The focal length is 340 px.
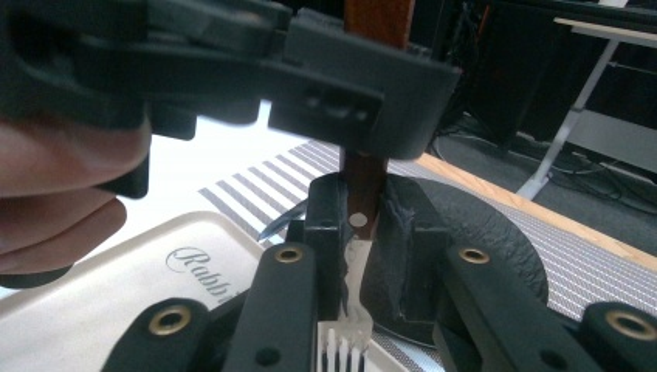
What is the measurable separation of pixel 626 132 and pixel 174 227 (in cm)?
167.2

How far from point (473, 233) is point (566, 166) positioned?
175.1cm

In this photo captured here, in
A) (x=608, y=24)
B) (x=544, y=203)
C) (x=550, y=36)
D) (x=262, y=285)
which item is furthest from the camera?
(x=544, y=203)

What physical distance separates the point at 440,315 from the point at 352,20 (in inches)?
2.59

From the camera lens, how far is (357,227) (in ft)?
0.31

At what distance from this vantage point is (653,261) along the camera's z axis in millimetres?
379

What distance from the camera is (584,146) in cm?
143.9

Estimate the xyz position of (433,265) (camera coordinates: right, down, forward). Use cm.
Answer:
(2.4, 1.8, 7.6)

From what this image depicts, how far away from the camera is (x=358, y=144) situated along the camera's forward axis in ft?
0.25

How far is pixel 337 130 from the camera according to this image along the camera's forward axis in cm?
7.2

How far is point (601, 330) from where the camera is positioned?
0.05 meters

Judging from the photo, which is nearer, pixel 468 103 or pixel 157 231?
pixel 157 231

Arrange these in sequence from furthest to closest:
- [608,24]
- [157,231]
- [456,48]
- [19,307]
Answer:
[456,48]
[608,24]
[157,231]
[19,307]

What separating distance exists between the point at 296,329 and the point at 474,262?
0.04 m

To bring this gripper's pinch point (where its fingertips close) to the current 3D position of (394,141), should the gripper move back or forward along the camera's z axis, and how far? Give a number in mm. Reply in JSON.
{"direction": "back", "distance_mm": 37}

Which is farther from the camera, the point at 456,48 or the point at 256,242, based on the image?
the point at 456,48

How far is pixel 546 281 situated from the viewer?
0.937ft

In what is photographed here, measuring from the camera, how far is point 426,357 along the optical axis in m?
0.25

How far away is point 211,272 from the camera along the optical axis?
290 mm

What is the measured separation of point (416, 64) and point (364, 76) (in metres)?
0.01

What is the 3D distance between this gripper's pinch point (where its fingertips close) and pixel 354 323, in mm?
39

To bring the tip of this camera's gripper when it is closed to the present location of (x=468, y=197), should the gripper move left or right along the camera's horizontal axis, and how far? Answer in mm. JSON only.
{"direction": "right", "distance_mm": 147}

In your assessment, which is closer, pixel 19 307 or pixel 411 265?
pixel 411 265

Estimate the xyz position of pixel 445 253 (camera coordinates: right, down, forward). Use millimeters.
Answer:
(25, 14, 72)

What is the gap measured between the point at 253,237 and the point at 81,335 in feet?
0.49

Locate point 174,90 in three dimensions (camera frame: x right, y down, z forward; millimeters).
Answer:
(-25, -16, 55)

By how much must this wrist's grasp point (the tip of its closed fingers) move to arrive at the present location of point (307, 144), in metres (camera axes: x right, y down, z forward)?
(-0.038, -0.065, 0.372)
